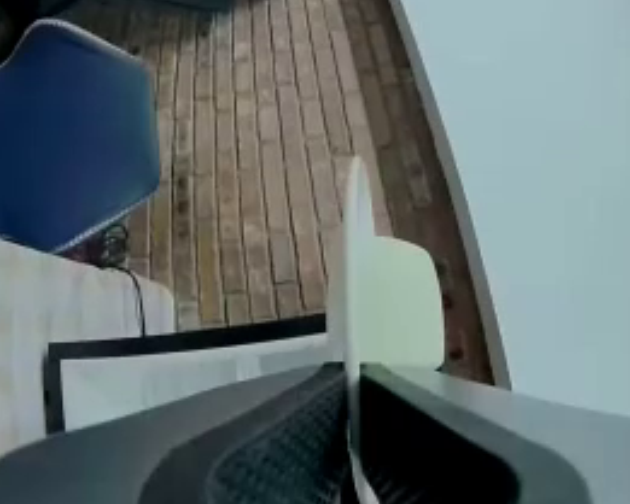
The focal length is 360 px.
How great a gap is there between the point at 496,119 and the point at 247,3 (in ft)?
2.83

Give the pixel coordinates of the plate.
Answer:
[358, 271]

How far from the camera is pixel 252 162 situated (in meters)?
0.89

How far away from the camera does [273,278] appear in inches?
32.53

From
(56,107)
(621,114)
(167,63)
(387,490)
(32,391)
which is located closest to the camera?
(387,490)

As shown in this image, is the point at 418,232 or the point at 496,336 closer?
the point at 496,336

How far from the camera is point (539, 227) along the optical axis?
0.66m

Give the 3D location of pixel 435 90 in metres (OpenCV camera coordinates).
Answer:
(0.272, -0.363, 0.740)

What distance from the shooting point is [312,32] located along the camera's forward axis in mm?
963

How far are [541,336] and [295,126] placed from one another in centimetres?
74.2

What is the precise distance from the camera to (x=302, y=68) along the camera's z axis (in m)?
0.94

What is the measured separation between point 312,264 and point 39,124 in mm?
636

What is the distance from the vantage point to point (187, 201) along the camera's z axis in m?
0.88

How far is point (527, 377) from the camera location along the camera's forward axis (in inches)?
24.10

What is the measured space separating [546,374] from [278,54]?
1036 mm

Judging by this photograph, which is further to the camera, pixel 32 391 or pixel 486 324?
pixel 486 324

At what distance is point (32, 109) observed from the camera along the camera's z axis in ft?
1.96

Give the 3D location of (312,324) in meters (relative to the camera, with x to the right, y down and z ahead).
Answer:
(-0.003, 0.076, 0.384)
